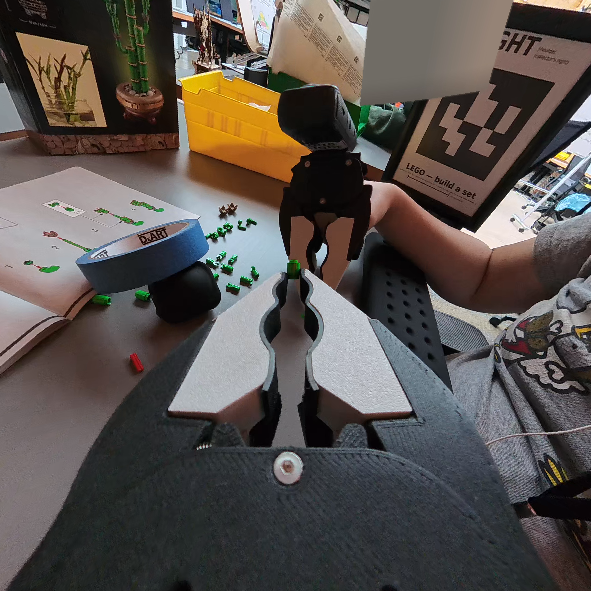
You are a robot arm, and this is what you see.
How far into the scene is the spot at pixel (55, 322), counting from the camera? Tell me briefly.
Approximately 18.2 centimeters.

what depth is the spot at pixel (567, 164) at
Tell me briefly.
Around 337.5 centimeters.

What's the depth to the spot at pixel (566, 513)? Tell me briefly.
Depth: 15.9 centimeters.

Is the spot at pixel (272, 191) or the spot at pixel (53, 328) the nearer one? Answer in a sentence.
The spot at pixel (53, 328) is in front.

